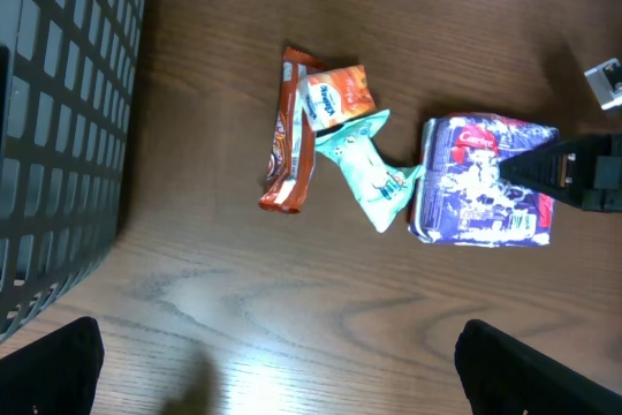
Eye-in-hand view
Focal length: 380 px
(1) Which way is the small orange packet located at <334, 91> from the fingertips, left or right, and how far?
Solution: 5.6 cm to the right.
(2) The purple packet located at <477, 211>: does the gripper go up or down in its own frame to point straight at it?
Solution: Down.
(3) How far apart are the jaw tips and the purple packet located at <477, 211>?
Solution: 33.4 cm.
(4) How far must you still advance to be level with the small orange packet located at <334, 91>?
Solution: 30.5 cm.
